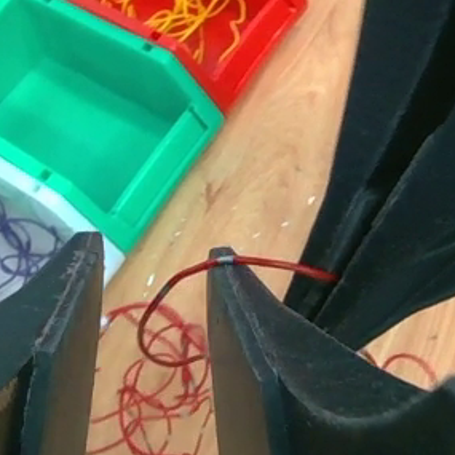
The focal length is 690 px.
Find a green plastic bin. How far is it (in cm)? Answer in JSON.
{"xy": [80, 102], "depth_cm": 54.4}
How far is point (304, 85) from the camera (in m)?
0.530
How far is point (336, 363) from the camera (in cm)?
8.4
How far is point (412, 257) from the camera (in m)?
0.119
